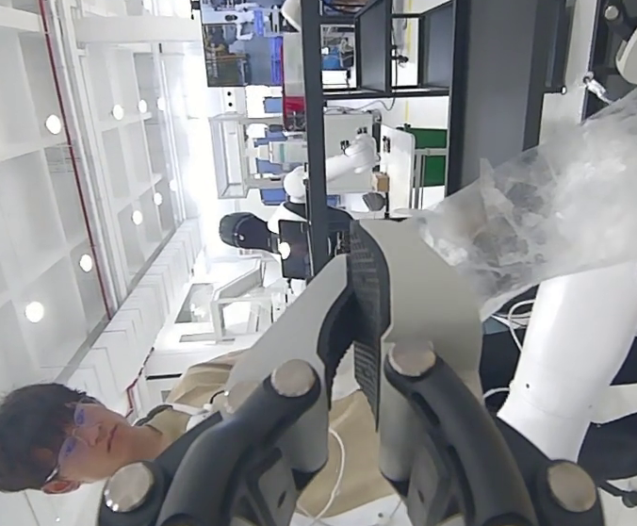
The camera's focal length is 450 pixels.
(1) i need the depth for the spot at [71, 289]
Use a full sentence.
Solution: From the viewpoint of this photo, the spot at [71, 289] is 4.450 m away.
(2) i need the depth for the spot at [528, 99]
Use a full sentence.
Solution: From the viewpoint of this photo, the spot at [528, 99] is 0.650 m away.
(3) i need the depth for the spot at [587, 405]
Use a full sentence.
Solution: From the viewpoint of this photo, the spot at [587, 405] is 0.406 m away.
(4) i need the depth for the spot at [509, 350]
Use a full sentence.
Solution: From the viewpoint of this photo, the spot at [509, 350] is 0.996 m away.
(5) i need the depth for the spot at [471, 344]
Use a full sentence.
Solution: From the viewpoint of this photo, the spot at [471, 344] is 0.093 m away.
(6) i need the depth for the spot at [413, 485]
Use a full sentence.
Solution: From the viewpoint of this photo, the spot at [413, 485] is 0.087 m away.
